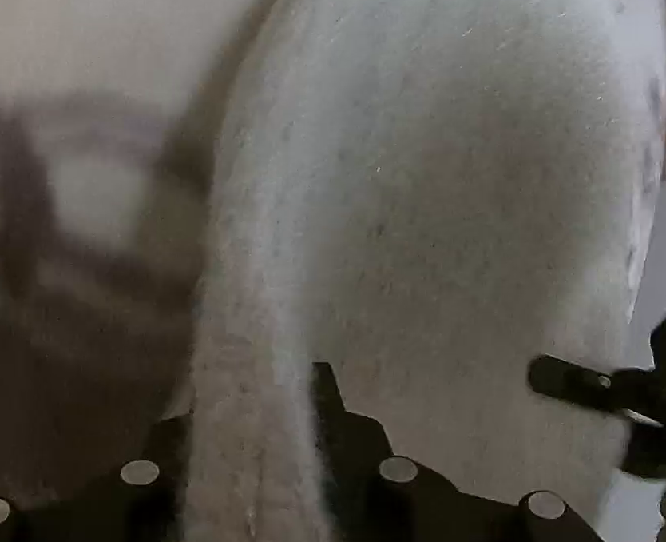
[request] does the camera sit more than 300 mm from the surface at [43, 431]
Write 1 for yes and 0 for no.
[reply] 0
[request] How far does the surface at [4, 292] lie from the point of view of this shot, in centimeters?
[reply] 14.4 cm
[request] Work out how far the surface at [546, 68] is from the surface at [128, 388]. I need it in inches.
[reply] 12.8 in
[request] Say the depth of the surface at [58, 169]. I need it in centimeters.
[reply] 15.2 cm
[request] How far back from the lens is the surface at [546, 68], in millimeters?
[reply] 308 mm
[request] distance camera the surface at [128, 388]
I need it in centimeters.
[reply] 17.8 cm
